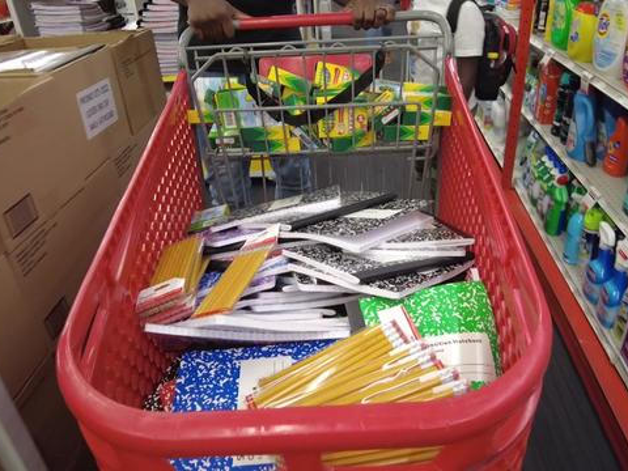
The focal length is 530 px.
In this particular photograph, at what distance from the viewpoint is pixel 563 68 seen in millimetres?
2403

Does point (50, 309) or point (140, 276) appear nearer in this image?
point (140, 276)

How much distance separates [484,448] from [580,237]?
1.75m

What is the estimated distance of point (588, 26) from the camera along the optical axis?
1987 millimetres

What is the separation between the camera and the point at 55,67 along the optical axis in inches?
51.3

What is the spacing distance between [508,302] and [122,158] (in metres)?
1.20

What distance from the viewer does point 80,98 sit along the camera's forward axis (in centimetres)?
134

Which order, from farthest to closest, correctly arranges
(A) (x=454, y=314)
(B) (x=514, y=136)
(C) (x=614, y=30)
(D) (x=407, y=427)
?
(B) (x=514, y=136)
(C) (x=614, y=30)
(A) (x=454, y=314)
(D) (x=407, y=427)

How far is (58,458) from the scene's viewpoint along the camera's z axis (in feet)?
3.95

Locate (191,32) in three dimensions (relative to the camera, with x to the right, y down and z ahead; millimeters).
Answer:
(-295, -493, 1291)

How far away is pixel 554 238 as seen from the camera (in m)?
2.28

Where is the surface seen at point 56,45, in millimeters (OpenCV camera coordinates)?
(-825, -612, 1733)

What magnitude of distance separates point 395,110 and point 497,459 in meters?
0.94

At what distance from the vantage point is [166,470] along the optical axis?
1.74 ft

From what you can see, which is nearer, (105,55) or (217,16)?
(217,16)

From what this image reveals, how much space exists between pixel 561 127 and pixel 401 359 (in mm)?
1914

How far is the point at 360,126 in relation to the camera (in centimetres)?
134

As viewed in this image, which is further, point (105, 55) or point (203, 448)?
point (105, 55)

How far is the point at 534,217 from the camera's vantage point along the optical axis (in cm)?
249

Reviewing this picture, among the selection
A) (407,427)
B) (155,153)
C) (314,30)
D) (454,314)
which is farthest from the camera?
(314,30)

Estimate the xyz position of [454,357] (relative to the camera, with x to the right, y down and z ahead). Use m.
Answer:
(0.22, 0.19, 0.81)

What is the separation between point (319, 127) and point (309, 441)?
997 millimetres

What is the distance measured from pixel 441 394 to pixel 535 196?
2098 mm
